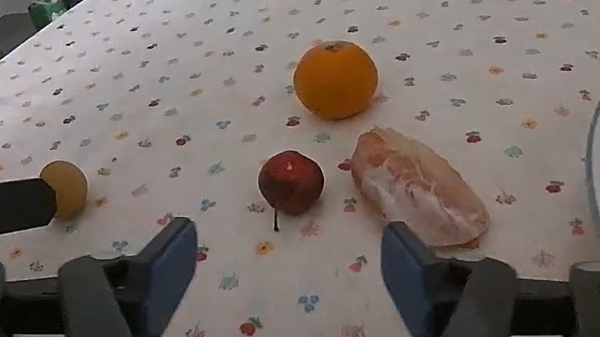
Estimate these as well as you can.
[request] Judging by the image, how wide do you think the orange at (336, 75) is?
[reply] 4.0 centimeters, roughly.
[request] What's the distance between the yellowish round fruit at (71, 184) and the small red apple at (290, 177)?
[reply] approx 10.4 centimeters
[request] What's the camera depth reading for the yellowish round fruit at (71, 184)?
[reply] Around 24.4 centimeters.
